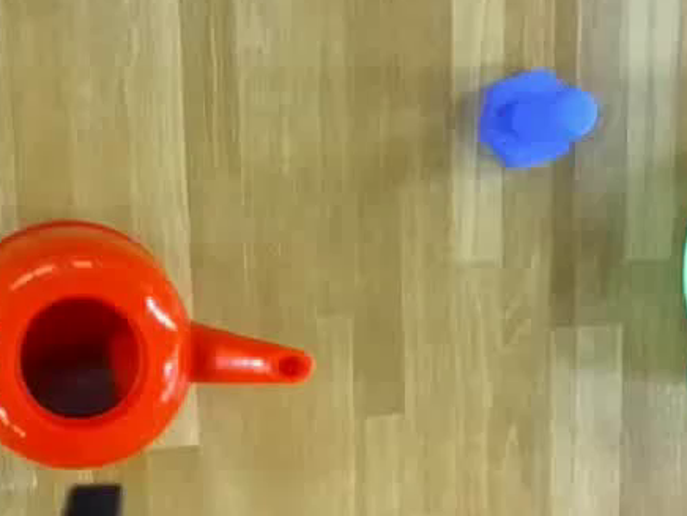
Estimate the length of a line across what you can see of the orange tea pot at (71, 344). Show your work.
Actual span ≈ 10.3 cm
Edge pixels: (29, 458), (141, 246)
Span in the image = √((141 - 29)² + (458 - 246)²) = 240 px
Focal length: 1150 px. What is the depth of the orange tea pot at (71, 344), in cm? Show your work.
Depth = focal length × actual span / span in the image = 1150 × 10.3 / 240 = 49.4 cm
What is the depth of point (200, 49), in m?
0.553
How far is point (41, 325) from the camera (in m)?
0.497
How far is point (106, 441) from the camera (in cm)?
49.3
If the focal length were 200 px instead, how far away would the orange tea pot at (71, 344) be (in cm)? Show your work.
Depth = focal length × actual span / span in the image = 200 × 10.3 / 240 = 8.6 cm
